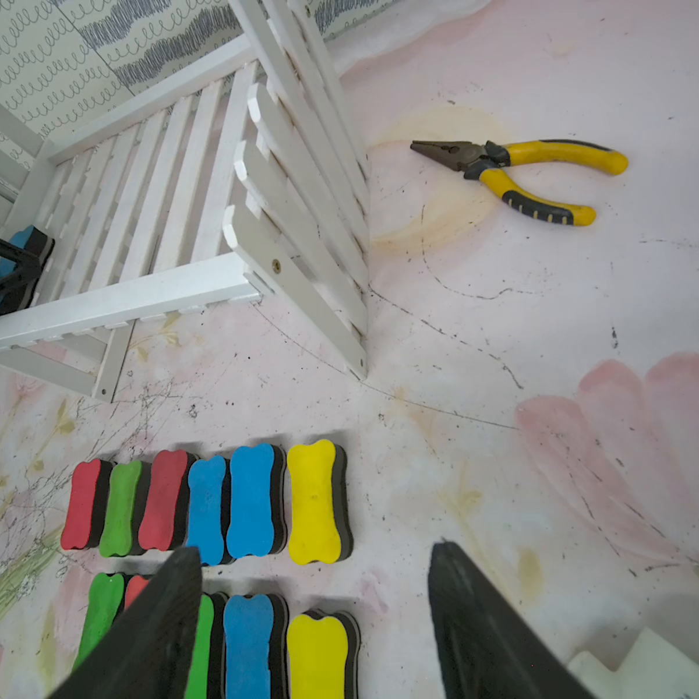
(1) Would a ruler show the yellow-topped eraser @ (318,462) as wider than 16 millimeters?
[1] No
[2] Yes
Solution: 2
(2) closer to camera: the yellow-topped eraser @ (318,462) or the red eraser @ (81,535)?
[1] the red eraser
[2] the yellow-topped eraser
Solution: 2
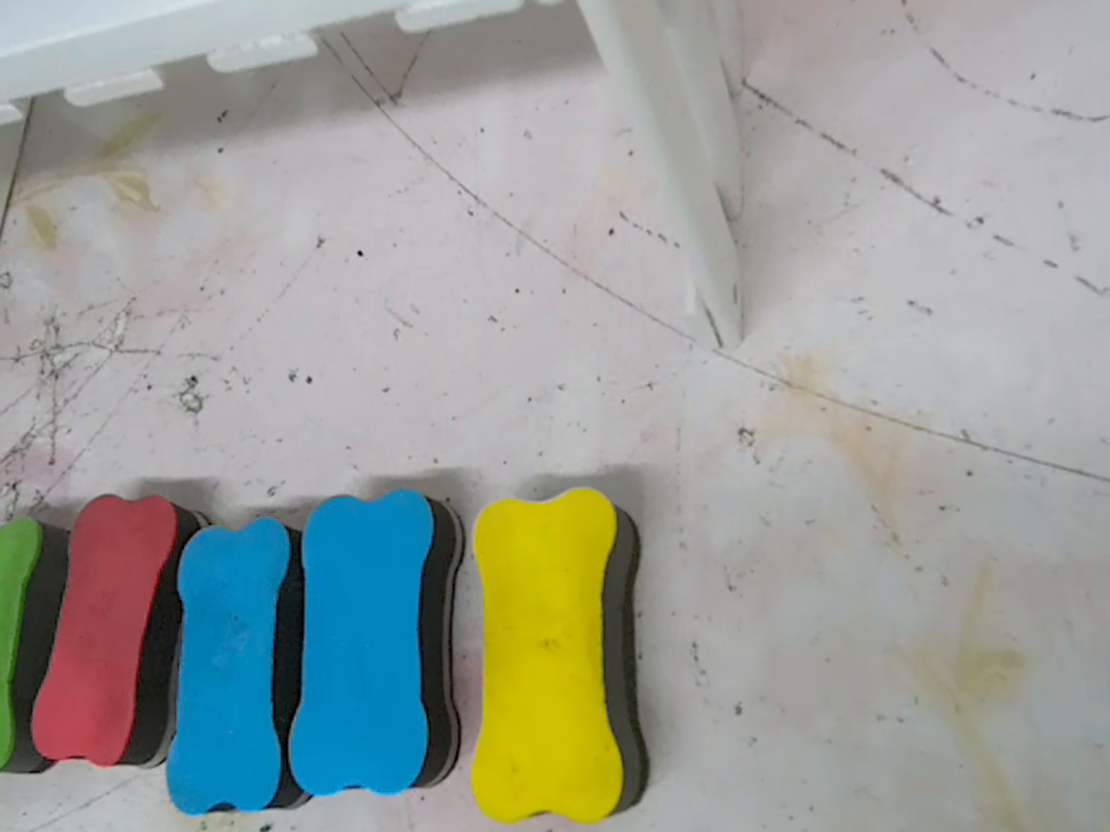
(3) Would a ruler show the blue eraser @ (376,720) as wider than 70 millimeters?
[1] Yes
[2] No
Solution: 2
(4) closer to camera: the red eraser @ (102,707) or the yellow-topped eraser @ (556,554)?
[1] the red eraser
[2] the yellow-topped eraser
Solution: 2
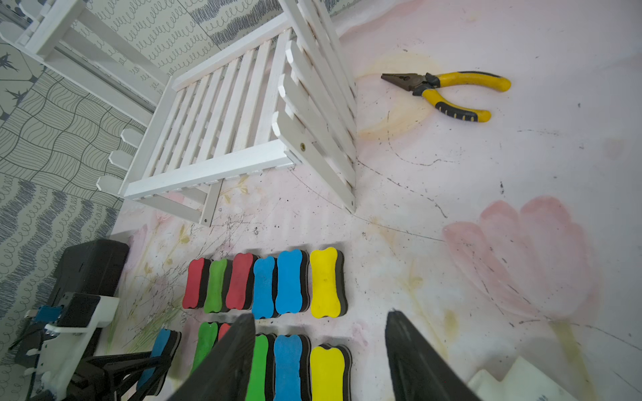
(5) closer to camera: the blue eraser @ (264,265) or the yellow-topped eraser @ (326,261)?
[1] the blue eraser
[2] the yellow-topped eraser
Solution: 2
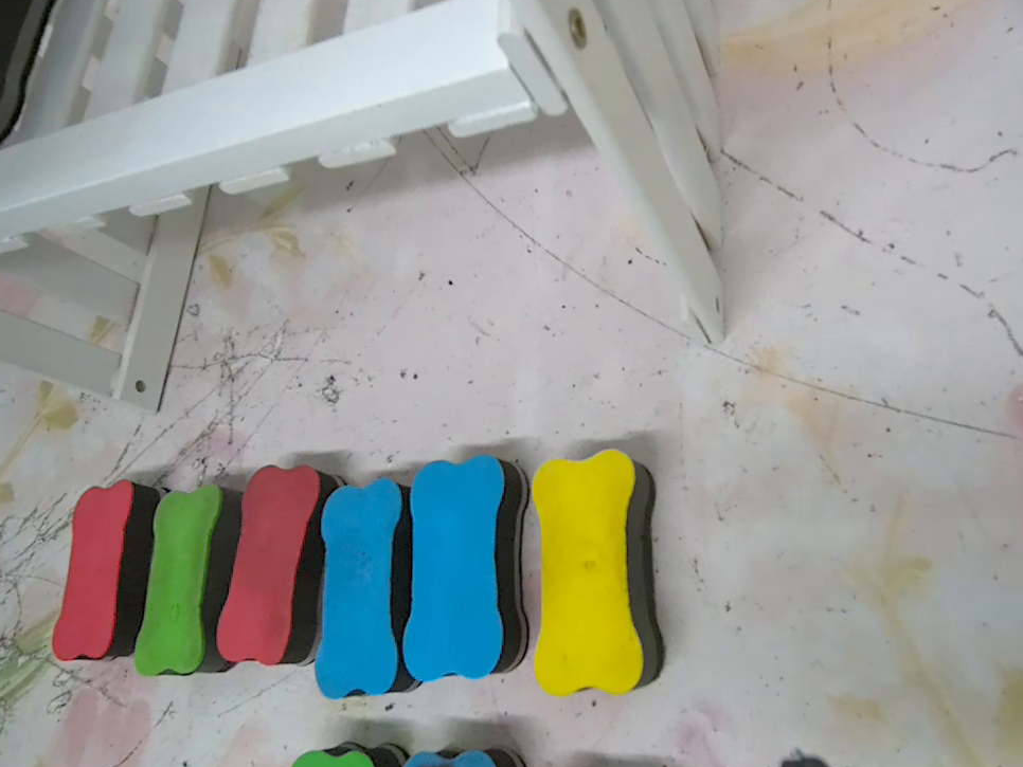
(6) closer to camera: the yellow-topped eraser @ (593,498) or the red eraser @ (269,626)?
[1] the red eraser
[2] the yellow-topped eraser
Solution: 2
